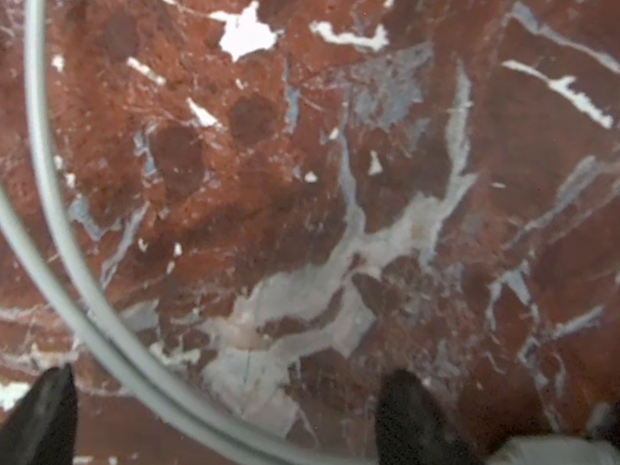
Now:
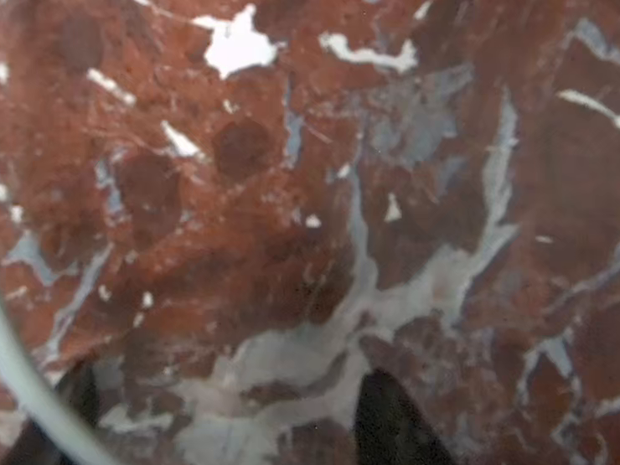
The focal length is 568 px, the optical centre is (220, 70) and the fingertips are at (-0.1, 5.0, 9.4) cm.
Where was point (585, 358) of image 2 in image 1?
[540, 286]
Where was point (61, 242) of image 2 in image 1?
[107, 202]
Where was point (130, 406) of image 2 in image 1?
[164, 344]
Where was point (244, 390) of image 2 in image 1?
[259, 326]
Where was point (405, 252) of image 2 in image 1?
[387, 200]
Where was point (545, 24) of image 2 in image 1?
[488, 8]
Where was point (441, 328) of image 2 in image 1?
[419, 265]
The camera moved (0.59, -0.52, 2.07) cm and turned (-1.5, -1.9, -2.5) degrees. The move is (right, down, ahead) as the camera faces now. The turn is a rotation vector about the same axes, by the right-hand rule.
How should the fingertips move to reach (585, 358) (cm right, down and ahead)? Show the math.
Same point in image 1: (540, 286)
Lens distortion: small
Without the rotation = (540, 286) rotated by (1.5, 1.9, 2.5) degrees = (552, 287)
Shift in y = 287 - 358 = -71 px
Pixels from centre = 287 - 70 = 217 px
Depth = (focal length · move down - pixels from centre · move ahead) / shift = (568 · (-0.52) - 217 · 2.07) / (-71) = (-295.36 - 449.19) / (-71) = -744.55 / (-71) = 10.5 cm
Right of the camera ≈ 6.8 cm
Down from the camera ≈ 5.0 cm
From the fingertips = (right, down, depth) - fingertips = (6.8, 5.0, 10.5) - (-0.1, 5.0, 9.4) = (6.9, 0.0, 1.1) cm
If I closed now, would that point be between the fingertips? no
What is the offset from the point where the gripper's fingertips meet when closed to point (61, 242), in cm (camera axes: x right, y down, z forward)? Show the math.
Same point in image 1: (107, 202)
Lens distortion: small
Without the rotation = (107, 202) rotated by (1.5, 1.9, 2.5) degrees = (122, 181)
Shift in x = 122 - 61 = 61 px
Pixels from centre = 122 - 220 = -98 px
Depth = (focal length · move right - pixels from centre · move ahead) / shift = (568 · 0.59 - (-98) · 2.07) / 61 = (335.12 - (-202.86)) / 61 = 537.98 / 61 = 8.8 cm
Right of the camera ≈ -2.5 cm
Down from the camera ≈ 2.5 cm
From the fingertips = (right, down, depth) - fingertips = (-2.5, 2.5, 8.8) - (-0.1, 5.0, 9.4) = (-2.4, -2.5, -0.6) cm
If I closed now, would that point be between the fingertips? no
